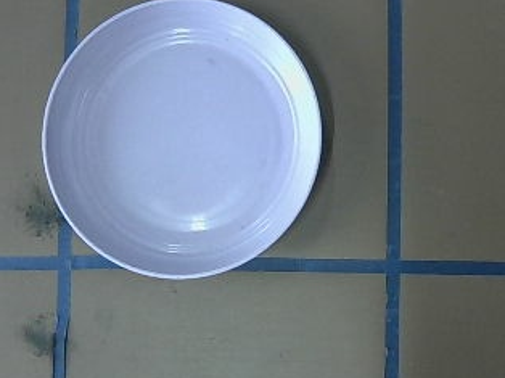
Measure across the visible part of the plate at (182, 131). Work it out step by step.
Physical size ≈ 19.1 cm
Edges: (42, 137), (320, 137)
Apparent size = 320 − 42 = 278 px
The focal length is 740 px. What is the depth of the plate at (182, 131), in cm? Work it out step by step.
Distance from the camera = focal length × physical size / apparent size = 740 × 19.1 / 278 = 50.8 cm
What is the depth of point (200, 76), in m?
0.53
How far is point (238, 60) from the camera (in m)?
0.53
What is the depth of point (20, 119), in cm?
54.0
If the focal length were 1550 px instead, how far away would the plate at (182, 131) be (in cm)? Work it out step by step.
Distance from the camera = focal length × physical size / apparent size = 1550 × 19.1 / 278 = 106.5 cm
